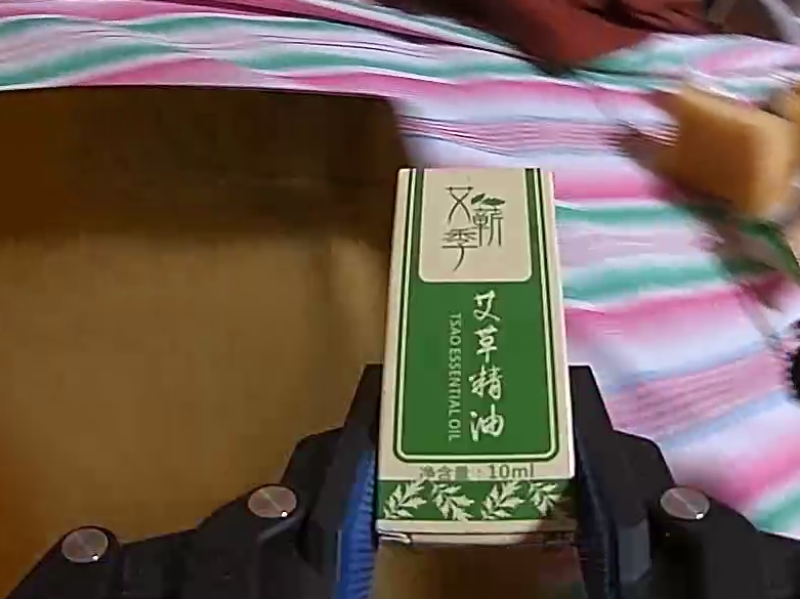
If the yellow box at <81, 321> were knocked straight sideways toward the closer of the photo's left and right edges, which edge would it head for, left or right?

left

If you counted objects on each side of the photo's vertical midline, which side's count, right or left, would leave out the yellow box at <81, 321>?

right

